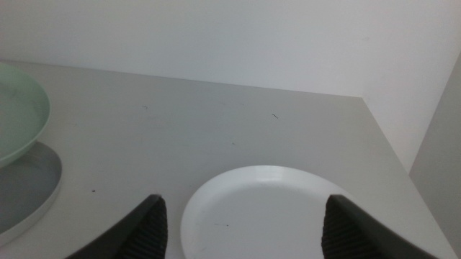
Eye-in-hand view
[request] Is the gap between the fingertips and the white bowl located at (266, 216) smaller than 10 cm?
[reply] no
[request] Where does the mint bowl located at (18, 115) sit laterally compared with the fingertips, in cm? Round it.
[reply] 28 cm left
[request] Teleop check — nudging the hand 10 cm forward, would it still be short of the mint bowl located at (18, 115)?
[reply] yes
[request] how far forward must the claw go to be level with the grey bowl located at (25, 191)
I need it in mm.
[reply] 205 mm
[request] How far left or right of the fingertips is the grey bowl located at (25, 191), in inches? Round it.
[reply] 9 in left
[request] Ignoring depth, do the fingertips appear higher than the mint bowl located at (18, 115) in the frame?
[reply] no
